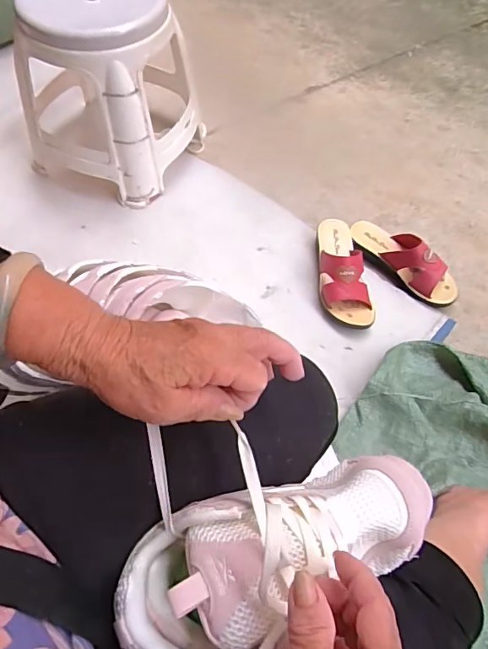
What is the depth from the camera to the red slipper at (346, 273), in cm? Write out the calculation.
Edges: (328, 219), (351, 327)
Real size across the line of sight: about 19.8 cm
Size in pixels = sqrt((351 - 328)^2 + (327 - 219)^2) = 110 px
Focal length: about 470 px
Depth = focal length * real size / size in pixels = 470 * 19.8 / 110 = 84.6 cm
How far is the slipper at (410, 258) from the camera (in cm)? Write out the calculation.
Edges: (355, 222), (454, 302)
Real size across the line of sight: about 23.5 cm
Size in pixels = sqrt((454 - 355)^2 + (302 - 222)^2) = 127 px
Depth = focal length * real size / size in pixels = 470 * 23.5 / 127 = 87.0 cm
